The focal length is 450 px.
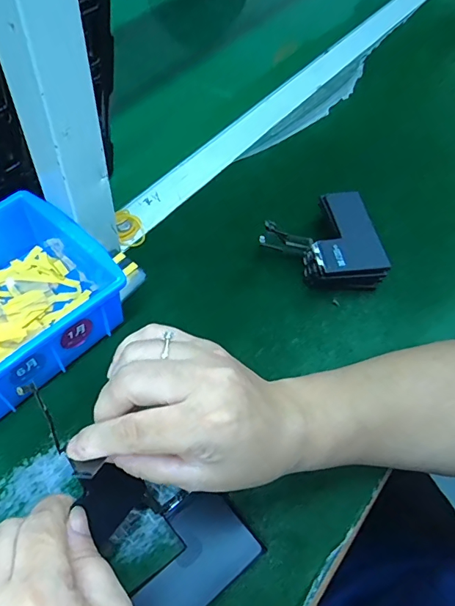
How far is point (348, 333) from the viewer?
39.4cm

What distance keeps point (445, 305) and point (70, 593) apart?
39.1 cm

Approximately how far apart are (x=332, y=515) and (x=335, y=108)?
50.9cm

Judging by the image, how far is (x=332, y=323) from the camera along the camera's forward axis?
1.309 feet

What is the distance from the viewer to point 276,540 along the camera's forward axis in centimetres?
29.0

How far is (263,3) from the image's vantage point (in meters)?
1.560

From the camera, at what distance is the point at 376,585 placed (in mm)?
326

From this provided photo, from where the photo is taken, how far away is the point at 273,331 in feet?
1.290

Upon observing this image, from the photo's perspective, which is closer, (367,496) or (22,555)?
(22,555)

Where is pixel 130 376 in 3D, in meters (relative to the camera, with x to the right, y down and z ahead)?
(-0.045, 0.034, 0.202)

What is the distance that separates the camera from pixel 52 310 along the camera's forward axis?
37.5 centimetres

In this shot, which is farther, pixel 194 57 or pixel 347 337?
pixel 194 57

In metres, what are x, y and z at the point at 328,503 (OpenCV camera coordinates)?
(0.071, 0.142, 0.310)

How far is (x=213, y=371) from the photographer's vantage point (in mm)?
210

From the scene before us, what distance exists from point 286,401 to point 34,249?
28.4 centimetres

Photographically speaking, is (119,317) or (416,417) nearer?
(416,417)

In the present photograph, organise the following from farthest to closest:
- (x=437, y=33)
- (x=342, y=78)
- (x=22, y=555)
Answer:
(x=437, y=33)
(x=342, y=78)
(x=22, y=555)

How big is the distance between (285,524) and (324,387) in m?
0.105

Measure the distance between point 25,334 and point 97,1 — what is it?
25.7 centimetres

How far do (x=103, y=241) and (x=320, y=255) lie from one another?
0.636 feet

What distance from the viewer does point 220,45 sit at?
5.505ft

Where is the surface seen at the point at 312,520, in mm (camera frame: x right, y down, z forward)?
(59, 150, 301)

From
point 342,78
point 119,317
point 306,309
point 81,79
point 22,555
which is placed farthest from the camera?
point 342,78
